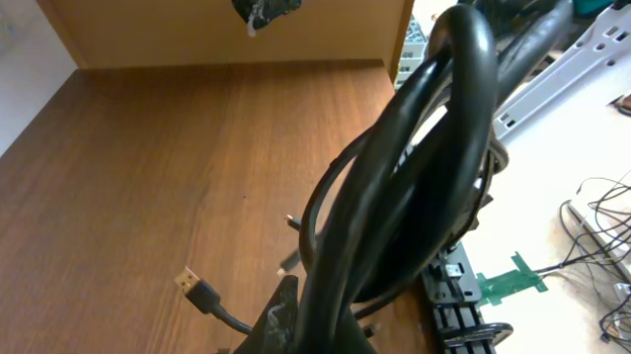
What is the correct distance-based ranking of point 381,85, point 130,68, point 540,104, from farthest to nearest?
point 130,68 → point 381,85 → point 540,104

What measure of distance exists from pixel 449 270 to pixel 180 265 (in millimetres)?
374

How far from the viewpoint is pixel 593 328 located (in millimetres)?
1210

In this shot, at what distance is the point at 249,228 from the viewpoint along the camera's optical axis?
20.32 inches

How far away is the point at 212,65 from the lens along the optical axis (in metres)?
0.854

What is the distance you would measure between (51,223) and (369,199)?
637 millimetres

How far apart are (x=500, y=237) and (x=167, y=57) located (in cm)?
148.2

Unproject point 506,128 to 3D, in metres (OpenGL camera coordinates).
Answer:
(0.199, 0.050, -0.340)

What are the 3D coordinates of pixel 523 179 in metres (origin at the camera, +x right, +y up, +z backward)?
(1.072, -0.013, -1.688)

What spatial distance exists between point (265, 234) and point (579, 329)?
4.450 feet

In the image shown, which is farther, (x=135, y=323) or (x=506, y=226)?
(x=506, y=226)

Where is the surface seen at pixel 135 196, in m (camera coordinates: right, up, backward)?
(-0.309, -0.034, -0.561)

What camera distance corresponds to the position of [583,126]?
195.4 centimetres

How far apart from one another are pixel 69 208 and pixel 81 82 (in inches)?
16.84

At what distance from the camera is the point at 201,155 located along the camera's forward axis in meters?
0.628

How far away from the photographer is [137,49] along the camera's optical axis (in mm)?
826

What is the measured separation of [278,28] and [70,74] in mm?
545

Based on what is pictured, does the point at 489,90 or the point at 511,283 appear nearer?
the point at 489,90

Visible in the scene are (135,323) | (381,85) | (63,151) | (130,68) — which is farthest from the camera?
(130,68)

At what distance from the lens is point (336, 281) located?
69mm

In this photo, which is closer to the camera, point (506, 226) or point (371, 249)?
point (371, 249)

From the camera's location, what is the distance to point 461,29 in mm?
71

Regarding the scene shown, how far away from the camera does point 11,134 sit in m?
0.659
